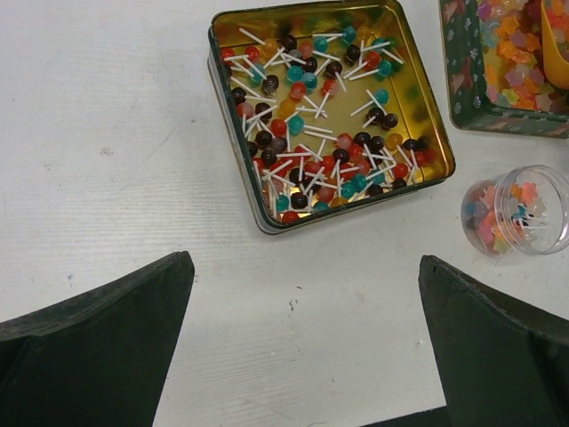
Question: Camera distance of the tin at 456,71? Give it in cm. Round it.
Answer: Approx. 38cm.

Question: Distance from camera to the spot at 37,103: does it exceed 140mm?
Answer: Yes.

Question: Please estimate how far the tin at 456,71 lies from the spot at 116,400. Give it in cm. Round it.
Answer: Approx. 40cm.

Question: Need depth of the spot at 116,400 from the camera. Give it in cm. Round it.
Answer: Approx. 10cm.

